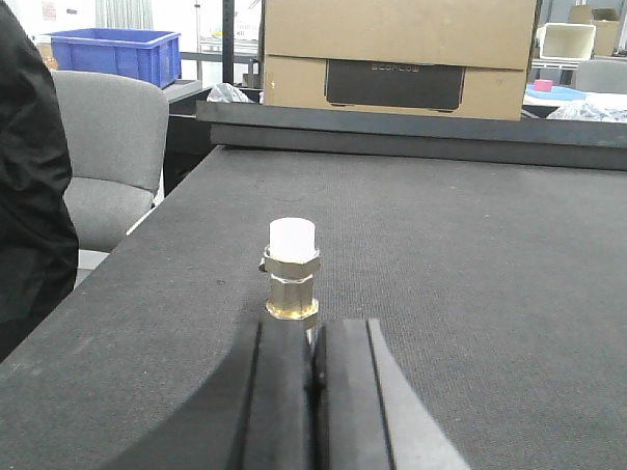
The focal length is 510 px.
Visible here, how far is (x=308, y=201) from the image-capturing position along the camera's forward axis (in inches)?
27.49

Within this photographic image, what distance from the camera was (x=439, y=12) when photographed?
867mm

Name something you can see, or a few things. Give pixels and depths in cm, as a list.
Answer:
- brass valve (292, 282): 36.0 cm
- grey chair (109, 148): 117.1 cm
- belt (482, 273): 52.2 cm

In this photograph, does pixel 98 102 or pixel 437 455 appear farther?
pixel 98 102

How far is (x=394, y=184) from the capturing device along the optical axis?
78.5cm

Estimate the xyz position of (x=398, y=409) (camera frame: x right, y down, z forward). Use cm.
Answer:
(1.3, 2.7, 8.1)

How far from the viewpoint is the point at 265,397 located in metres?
0.081

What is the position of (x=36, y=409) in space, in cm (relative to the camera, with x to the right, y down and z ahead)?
(-17.2, 10.8, 32.3)

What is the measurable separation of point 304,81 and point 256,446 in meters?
0.893

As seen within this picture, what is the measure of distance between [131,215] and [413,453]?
3.870ft

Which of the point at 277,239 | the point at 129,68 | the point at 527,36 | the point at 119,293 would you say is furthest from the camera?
the point at 129,68

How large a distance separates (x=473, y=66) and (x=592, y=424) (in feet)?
2.334

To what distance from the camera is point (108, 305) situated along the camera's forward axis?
1.434ft

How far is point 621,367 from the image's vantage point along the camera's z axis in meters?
0.390

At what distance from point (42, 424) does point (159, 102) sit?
3.044 feet

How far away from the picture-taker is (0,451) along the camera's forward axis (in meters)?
0.291

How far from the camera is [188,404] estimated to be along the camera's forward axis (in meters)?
0.081

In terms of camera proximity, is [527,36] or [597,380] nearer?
[597,380]
